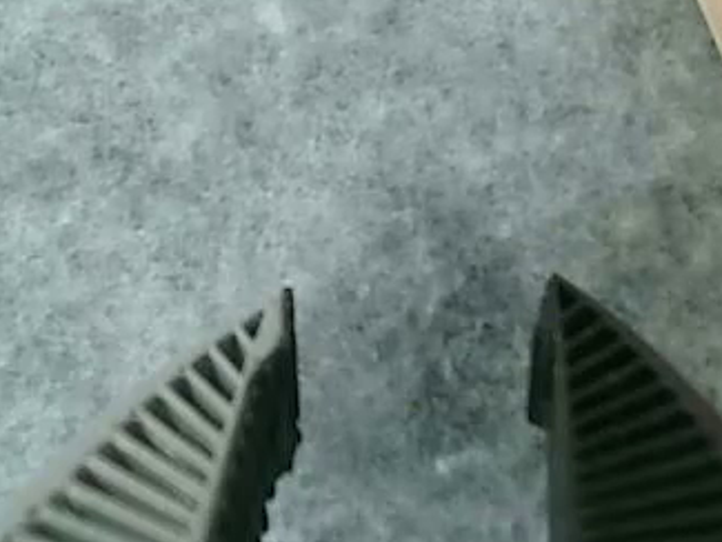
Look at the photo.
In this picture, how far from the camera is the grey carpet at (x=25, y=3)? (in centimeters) around 13.5 centimeters
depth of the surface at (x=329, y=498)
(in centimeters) around 13.1 centimeters
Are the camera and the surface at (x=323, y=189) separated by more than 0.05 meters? yep
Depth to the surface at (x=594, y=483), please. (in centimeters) around 8.5 centimeters
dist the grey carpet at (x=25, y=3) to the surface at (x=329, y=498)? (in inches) around 3.0 inches
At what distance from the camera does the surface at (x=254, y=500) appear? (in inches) around 3.7 inches
